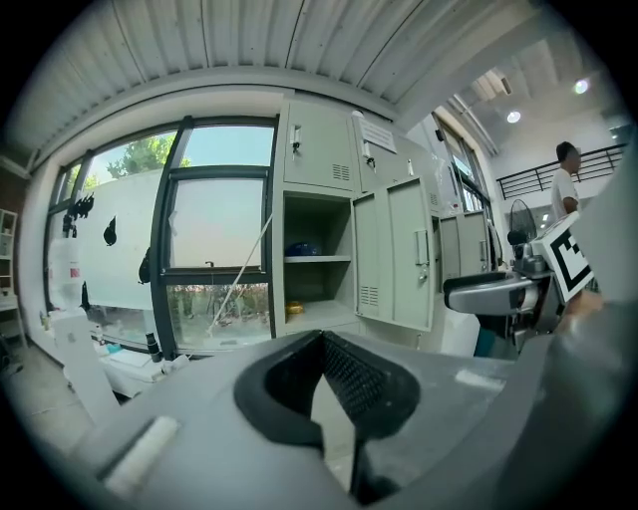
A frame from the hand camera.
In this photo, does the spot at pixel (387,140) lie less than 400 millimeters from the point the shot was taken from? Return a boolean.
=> False
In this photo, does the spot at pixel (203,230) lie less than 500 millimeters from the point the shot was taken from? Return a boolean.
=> False
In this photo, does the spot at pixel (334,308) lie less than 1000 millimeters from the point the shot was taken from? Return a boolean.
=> True
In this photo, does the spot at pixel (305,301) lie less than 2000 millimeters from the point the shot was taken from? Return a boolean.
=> True
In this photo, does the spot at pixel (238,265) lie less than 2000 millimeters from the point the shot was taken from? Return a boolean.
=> True
